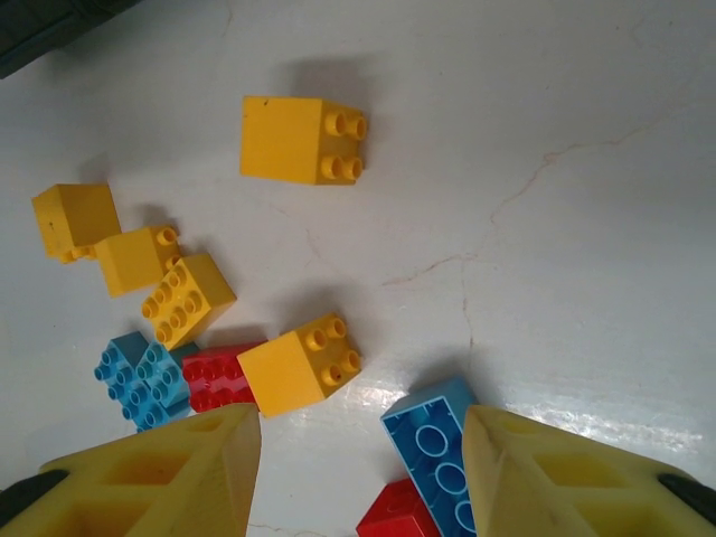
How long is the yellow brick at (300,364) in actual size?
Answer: 2 in end to end.
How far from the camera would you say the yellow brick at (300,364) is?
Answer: I'd say 7 in.
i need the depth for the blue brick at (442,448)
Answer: Somewhere near 7 in.
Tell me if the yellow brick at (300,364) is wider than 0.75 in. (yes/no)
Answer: Yes.
